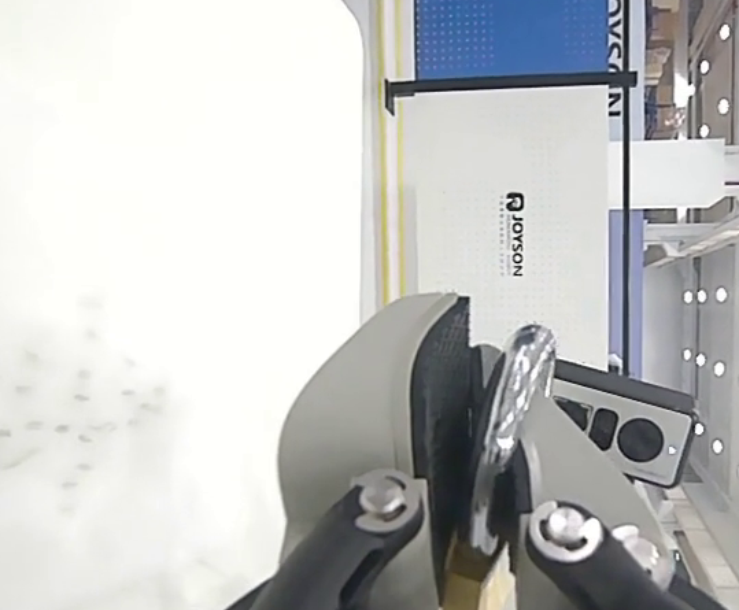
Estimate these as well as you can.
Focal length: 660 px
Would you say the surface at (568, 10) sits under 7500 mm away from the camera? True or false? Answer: True
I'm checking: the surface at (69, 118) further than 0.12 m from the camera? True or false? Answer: True
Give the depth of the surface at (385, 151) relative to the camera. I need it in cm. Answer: Approx. 324.5 cm
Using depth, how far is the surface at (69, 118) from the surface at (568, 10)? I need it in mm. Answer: Approx. 3175 mm
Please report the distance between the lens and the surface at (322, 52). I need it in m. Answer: Approx. 0.567 m
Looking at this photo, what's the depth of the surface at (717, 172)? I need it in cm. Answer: Approx. 628.2 cm
